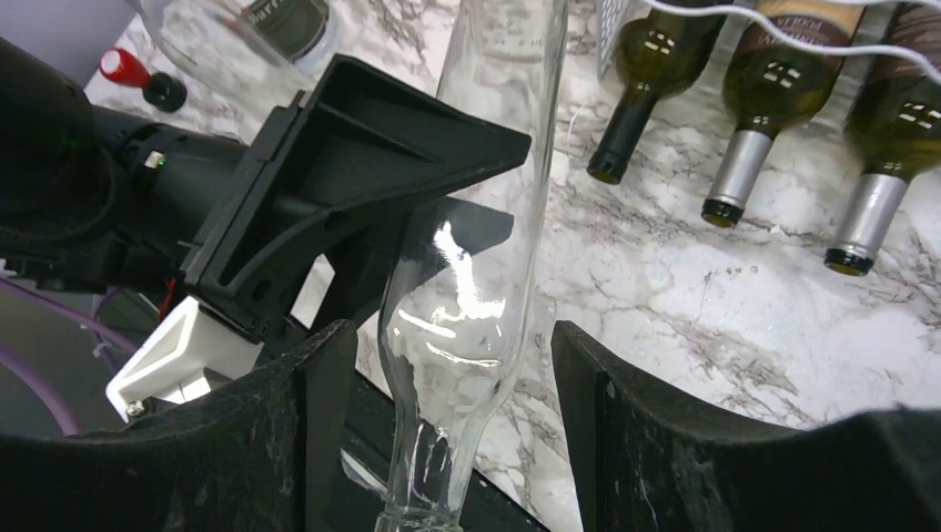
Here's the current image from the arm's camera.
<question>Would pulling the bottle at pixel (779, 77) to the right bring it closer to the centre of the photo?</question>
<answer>no</answer>
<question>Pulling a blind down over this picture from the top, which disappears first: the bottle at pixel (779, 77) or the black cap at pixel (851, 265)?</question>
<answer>the bottle</answer>
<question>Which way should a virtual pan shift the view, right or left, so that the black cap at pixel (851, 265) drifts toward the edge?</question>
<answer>left</answer>
